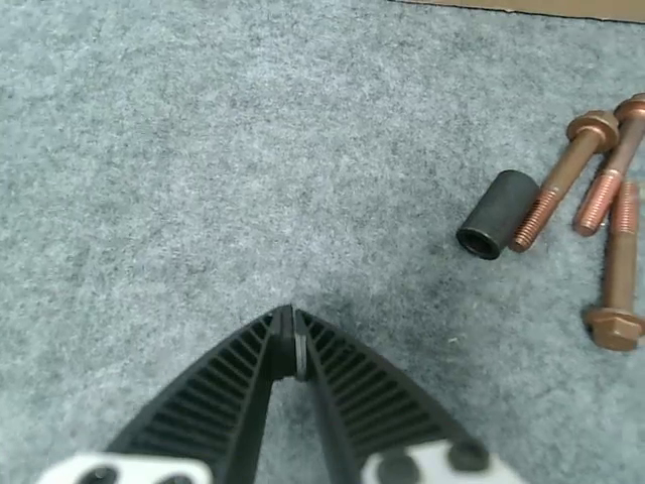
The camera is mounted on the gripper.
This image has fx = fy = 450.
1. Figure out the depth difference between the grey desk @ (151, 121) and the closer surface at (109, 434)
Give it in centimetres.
Just about 5 cm.
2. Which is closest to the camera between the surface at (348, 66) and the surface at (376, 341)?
Looks like the surface at (376, 341).
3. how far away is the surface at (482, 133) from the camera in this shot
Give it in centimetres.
I'd say 21 cm.
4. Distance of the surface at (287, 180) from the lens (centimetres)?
Close to 19 cm.
